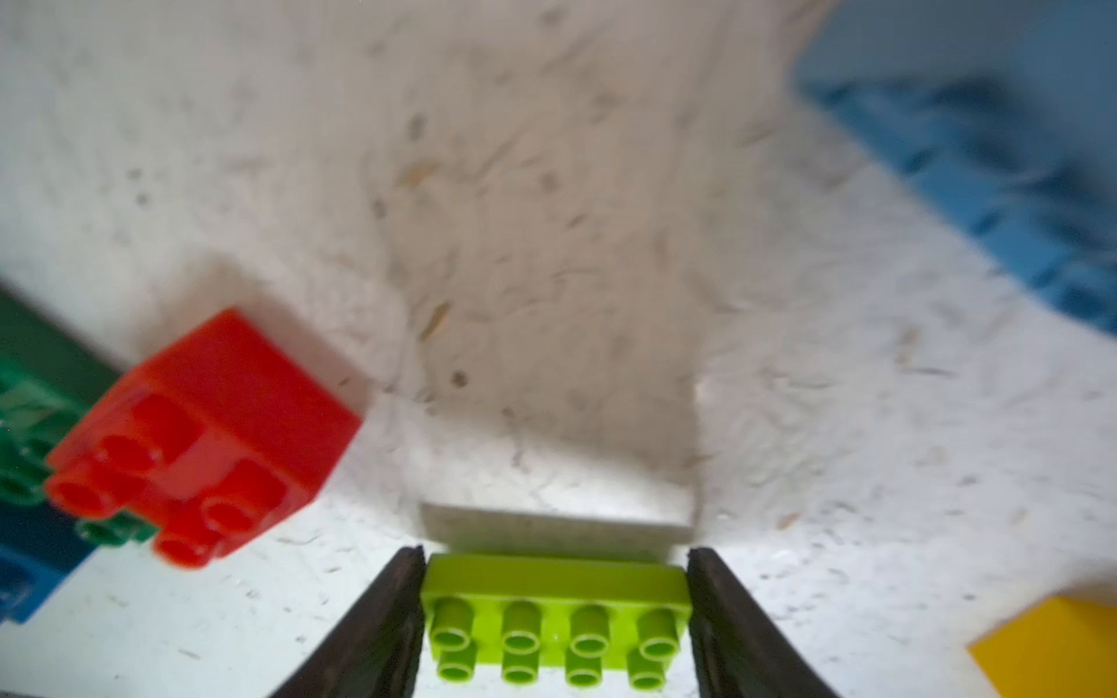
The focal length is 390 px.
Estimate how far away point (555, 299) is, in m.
0.068
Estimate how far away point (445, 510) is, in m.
0.096
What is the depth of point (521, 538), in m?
0.101
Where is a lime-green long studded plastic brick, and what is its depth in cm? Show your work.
Pixel: (521, 614)
Opposite edges: (427, 616), (685, 628)
Size in the image = sqrt((685 - 427)^2 + (628 - 616)^2) = 258 px
Physical size: about 6.1 cm
Distance from the camera = focal length * physical size / size in the image = 390 * 6.1 / 258 = 9.2 cm
